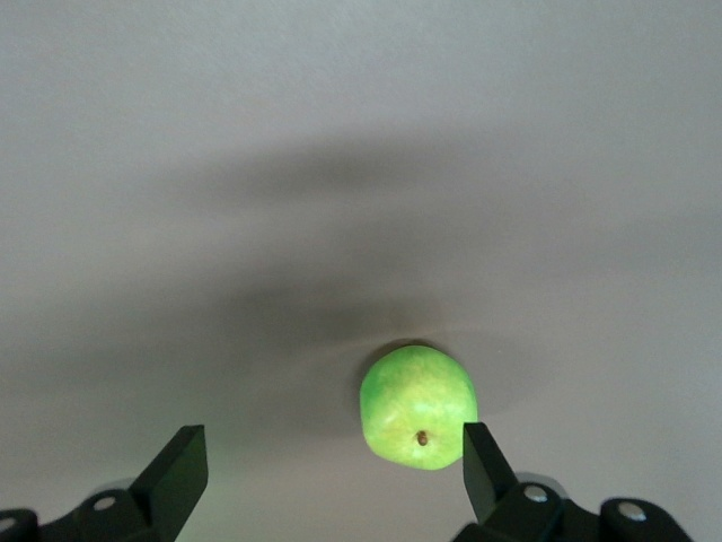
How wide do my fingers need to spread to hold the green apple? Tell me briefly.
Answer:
Around 7.6 cm, I'd say.
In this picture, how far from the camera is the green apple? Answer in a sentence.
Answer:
I'd say 27.0 cm.
